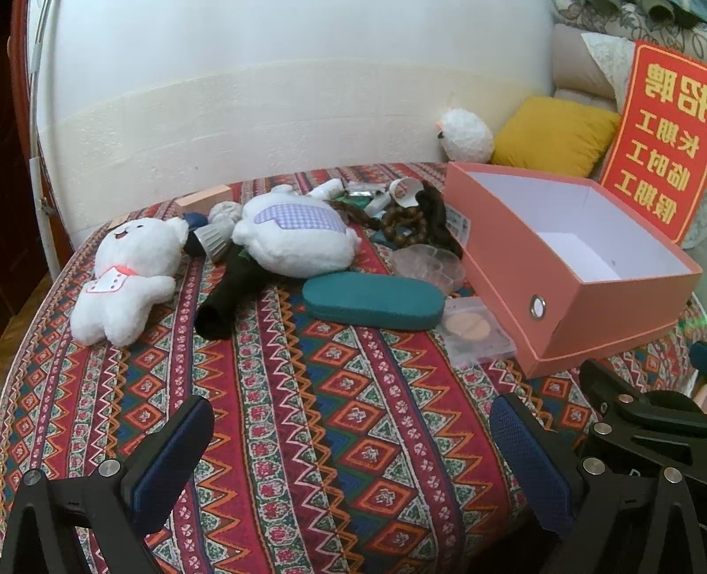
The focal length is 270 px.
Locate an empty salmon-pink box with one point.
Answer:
[508,247]

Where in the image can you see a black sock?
[230,292]

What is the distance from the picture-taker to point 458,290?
33.4 cm

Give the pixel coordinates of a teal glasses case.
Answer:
(374,300)

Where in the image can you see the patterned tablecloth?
(336, 420)

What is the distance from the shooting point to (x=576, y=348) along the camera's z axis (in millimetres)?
205

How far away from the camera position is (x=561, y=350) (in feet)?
0.672

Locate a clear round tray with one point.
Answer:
[427,265]

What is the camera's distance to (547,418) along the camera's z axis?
19.0cm

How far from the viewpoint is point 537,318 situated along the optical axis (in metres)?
0.215

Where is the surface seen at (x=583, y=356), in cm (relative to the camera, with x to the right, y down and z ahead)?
(24.6, 6.7, 21.2)

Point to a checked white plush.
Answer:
(294,239)

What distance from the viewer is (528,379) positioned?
0.752 feet

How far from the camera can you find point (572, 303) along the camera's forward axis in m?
0.170

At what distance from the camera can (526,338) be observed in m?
0.233
